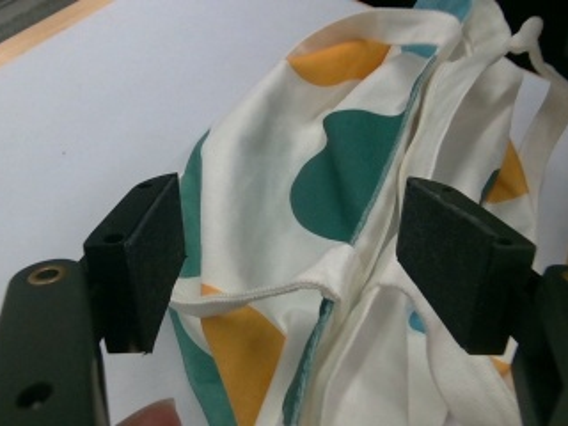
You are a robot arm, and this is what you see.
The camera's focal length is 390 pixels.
depth of the spot at x=260, y=157
I need it in centimetres. Just the number.
Answer: 26.6
What's the camera depth reading for the spot at x=412, y=235, in centimetres? Just the number.
Answer: 10.8
which is deeper the spot at x=160, y=362 or the spot at x=121, y=288
Answer: spot at x=160, y=362
depth from camera for the spot at x=449, y=260
I need it in centimetres. Just the number.
Answer: 9.1
camera distance: the spot at x=457, y=252 less than the spot at x=260, y=50? Write 1 for yes and 0 for no.
Answer: 1
What's the straight distance from the spot at x=121, y=288 over to the spot at x=260, y=157, in centimetres? Just the number.
Answer: 20.0
